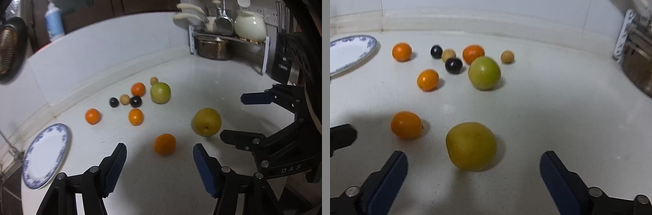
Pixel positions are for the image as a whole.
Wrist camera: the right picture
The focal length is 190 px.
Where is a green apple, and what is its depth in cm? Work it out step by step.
Location: (484, 73)
Endpoints: (471, 62), (497, 84)
Apparent size = sqrt((497 - 471)^2 + (84 - 62)^2) = 34 px
Actual size: about 5.0 cm
Depth = focal length * actual size / apparent size = 190 * 5.0 / 34 = 27.9 cm
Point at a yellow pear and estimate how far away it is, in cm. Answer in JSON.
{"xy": [471, 146], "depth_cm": 16.5}
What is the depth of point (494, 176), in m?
0.186
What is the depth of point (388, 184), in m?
0.080
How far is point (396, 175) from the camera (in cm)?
8.9
